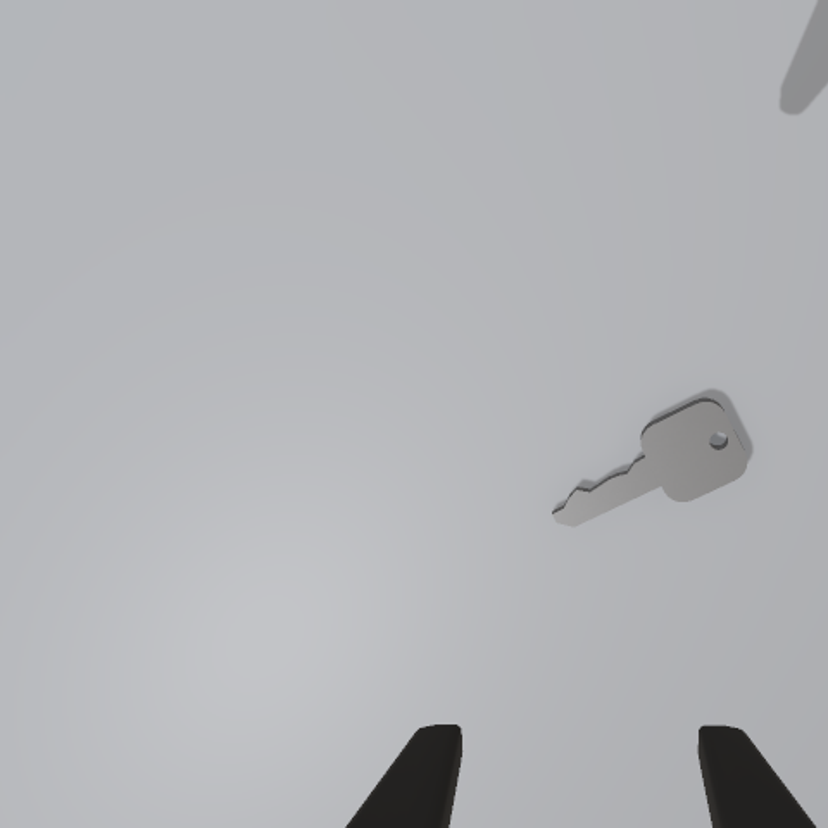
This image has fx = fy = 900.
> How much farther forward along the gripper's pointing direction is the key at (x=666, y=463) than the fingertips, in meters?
Around 0.104 meters
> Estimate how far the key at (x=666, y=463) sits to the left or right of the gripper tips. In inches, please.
Right: 0.8 inches
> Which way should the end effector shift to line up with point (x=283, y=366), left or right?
Left
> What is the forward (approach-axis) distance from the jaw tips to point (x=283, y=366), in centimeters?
Around 11.0 centimeters
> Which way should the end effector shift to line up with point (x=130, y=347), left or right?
Left
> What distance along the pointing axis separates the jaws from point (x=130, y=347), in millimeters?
Around 112 millimeters
